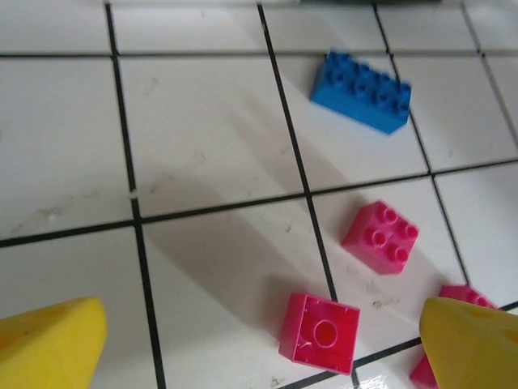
[request] Is it false that the blue oblong brick seen at (361, 91) sits right of the photo's centre?
[reply] no
[request] If the photo is cropped starting at the lower edge, would the blue oblong brick seen at (361, 91) be removed before the studs-up pink brick seen at (380, 237)?
[reply] no
[request] Was the camera aimed too far left to have the blue oblong brick seen at (361, 91) centred?
[reply] yes
